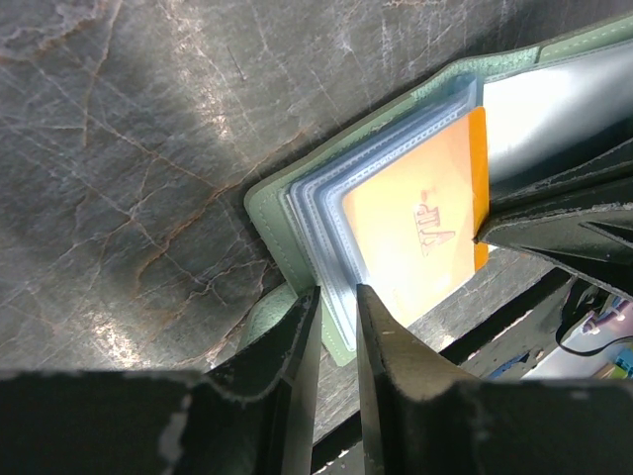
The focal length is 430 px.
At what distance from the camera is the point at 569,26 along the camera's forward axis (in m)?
0.152

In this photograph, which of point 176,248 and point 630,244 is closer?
point 176,248

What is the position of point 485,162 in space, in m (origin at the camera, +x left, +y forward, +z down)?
(-0.059, 0.146, -0.026)

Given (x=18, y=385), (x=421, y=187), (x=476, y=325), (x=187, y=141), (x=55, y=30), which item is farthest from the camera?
(x=476, y=325)

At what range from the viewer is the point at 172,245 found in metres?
0.114

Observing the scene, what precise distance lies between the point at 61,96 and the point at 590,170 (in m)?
0.160

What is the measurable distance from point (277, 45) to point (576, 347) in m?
0.484

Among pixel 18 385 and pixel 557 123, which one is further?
pixel 557 123

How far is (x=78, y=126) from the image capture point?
87mm

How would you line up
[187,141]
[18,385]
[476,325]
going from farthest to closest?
1. [476,325]
2. [187,141]
3. [18,385]

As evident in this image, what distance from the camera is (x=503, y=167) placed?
15.6cm

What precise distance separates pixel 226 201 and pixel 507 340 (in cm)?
27.1

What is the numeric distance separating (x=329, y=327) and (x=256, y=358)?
0.253 feet

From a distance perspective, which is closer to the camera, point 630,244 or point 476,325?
point 630,244

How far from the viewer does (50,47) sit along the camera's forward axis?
78mm

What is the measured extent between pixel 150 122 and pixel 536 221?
131mm

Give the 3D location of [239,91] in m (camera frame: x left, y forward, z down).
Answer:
(0.018, 0.101, -0.034)

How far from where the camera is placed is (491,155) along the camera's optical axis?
0.150 meters

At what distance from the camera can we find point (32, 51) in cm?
7.7

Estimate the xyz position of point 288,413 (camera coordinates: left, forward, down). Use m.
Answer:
(0.004, 0.061, 0.025)

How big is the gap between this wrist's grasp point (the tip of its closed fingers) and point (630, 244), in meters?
0.110

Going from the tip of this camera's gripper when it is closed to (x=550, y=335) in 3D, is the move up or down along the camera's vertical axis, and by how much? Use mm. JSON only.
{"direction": "down", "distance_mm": 67}

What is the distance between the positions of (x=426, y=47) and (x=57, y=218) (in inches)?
4.13

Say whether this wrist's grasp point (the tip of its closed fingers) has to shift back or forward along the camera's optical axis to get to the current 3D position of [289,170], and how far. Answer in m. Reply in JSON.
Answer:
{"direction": "back", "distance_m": 0.032}

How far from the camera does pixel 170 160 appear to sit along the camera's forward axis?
0.101 metres

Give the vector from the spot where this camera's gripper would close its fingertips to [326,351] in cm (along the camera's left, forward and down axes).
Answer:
(0.3, 3.2, 2.9)

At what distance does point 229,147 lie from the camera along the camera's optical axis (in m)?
0.107
